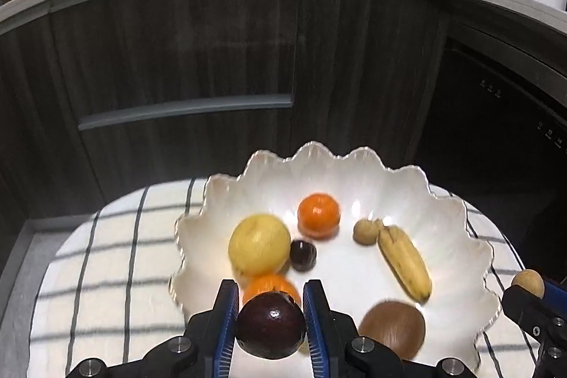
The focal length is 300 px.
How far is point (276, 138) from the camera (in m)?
0.816
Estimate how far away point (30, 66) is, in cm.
52.3
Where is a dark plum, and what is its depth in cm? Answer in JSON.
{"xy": [270, 326], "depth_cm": 9.9}
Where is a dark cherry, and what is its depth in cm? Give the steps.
Position in the image: (302, 255)
Edges: (301, 272), (305, 240)
Span in the image = √((305 - 301)² + (272 - 240)²) = 32 px
Real span ≈ 3.1 cm
Distance from the camera = focal length × real span / span in the image = 300 × 3.1 / 32 = 29.1 cm
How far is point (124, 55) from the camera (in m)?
0.588
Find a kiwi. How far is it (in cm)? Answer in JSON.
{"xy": [393, 328], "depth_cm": 19.3}
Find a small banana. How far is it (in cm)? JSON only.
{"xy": [404, 264], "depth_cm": 26.8}
